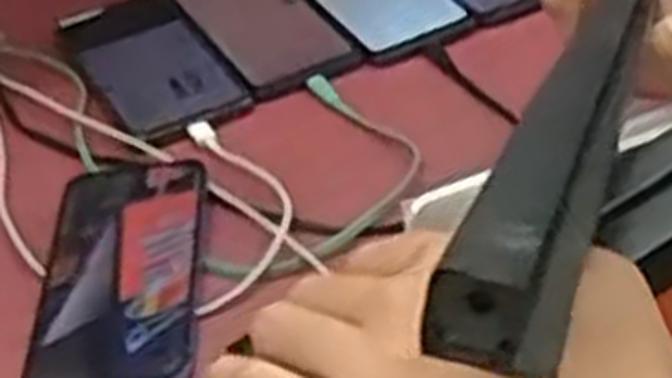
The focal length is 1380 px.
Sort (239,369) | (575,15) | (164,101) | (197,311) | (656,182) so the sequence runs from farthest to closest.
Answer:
(164,101) > (197,311) > (575,15) > (656,182) > (239,369)

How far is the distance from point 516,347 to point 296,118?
0.560 meters

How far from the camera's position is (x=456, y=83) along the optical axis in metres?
0.843

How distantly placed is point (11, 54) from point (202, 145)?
0.590ft

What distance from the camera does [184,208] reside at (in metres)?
0.740

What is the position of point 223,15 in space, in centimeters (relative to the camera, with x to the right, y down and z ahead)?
(-7.7, -11.9, 94.6)

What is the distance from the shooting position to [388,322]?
318 millimetres

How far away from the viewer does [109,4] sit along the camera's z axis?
94.7 cm

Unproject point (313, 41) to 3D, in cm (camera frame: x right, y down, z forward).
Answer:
(-1.5, -10.0, 93.2)

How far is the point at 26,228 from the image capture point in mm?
756

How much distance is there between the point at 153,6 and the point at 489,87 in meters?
0.241

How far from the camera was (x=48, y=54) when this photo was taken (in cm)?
91.2

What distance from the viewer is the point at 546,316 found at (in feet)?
0.855

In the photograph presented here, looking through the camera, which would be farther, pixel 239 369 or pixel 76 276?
pixel 76 276

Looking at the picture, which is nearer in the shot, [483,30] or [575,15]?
[575,15]

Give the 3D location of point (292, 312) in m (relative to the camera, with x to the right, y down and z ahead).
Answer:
(-0.010, 0.030, 0.338)

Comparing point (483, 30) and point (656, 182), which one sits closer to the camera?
point (656, 182)

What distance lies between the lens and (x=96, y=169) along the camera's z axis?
0.810 m

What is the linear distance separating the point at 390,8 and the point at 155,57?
0.165m

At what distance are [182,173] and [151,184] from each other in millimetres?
18

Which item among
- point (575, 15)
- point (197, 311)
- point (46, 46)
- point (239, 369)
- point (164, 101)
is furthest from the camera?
point (46, 46)

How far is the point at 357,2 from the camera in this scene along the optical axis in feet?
3.072

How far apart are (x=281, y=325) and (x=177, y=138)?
1.587 ft
